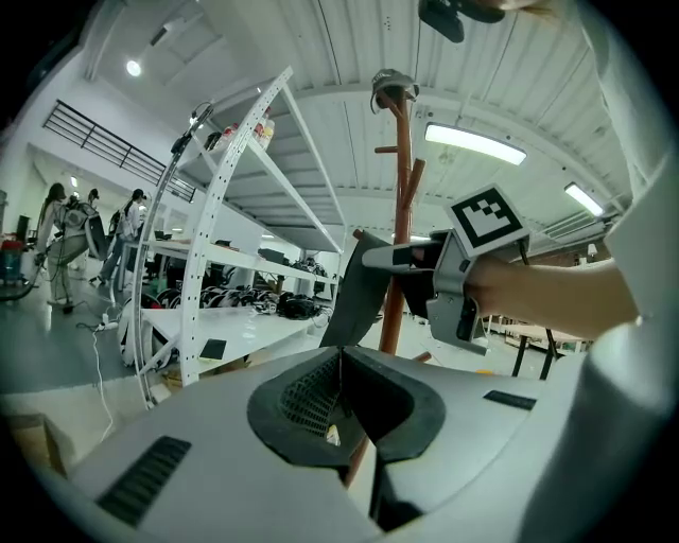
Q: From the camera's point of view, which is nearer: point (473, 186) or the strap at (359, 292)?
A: The strap at (359, 292)
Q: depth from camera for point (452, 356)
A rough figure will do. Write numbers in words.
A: Two hundred thirty-eight centimetres
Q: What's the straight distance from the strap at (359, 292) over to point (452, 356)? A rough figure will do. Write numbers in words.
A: Three hundred thirty-seven centimetres
